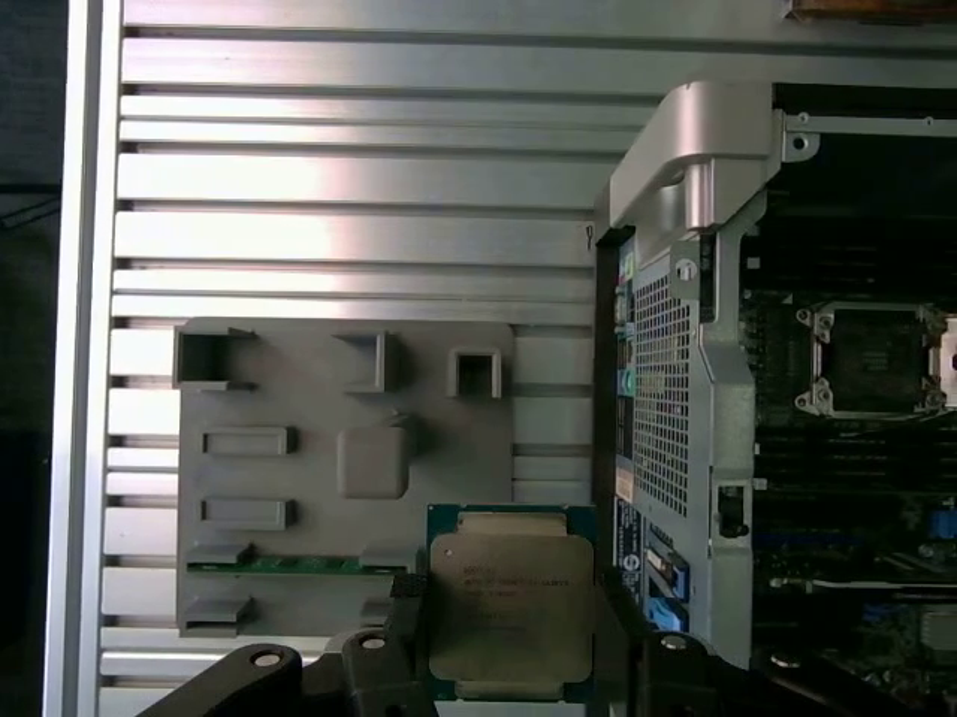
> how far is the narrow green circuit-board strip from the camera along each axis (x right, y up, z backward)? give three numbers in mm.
(-106, -126, -372)
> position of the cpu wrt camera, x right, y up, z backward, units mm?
(8, -63, -152)
